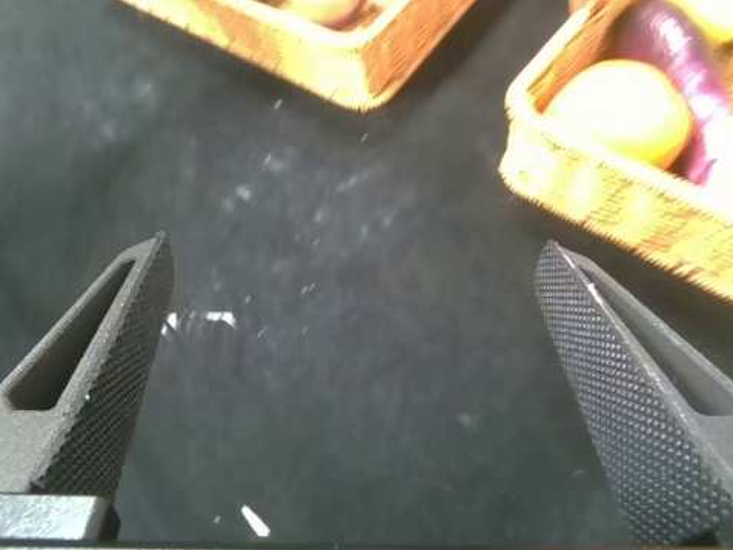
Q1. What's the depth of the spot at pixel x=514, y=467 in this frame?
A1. 27.5 cm

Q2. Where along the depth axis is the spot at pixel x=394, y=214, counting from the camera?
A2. 35.6 cm

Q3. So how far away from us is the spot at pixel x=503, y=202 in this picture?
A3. 34.5 cm

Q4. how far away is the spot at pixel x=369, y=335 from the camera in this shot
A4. 32.1 cm

